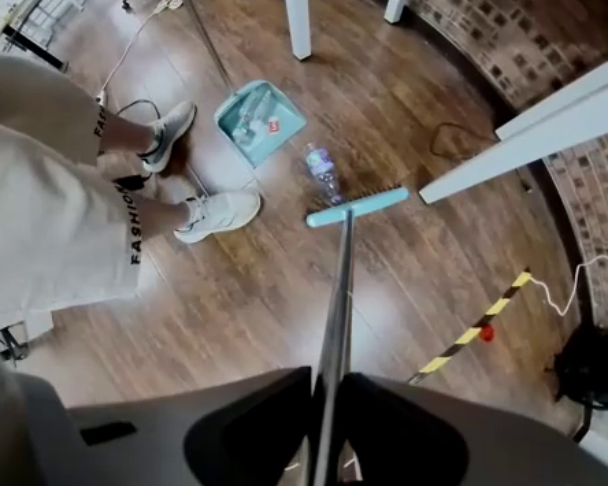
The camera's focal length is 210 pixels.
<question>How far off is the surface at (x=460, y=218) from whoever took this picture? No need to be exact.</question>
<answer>60 centimetres</answer>
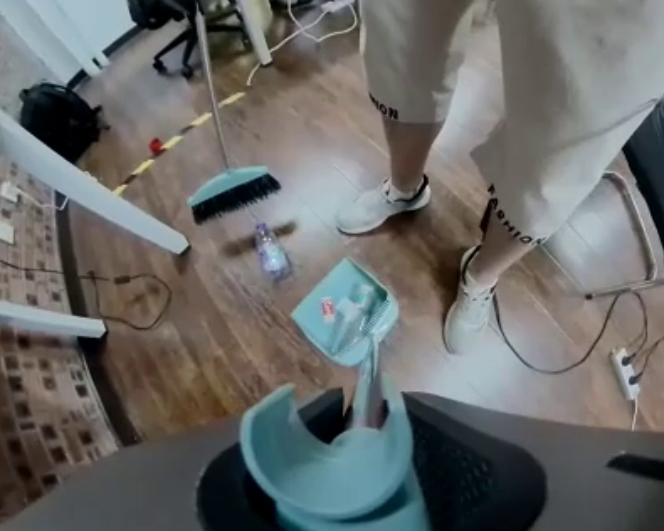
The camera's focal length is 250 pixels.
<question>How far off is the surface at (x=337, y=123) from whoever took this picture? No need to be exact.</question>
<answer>89 centimetres</answer>
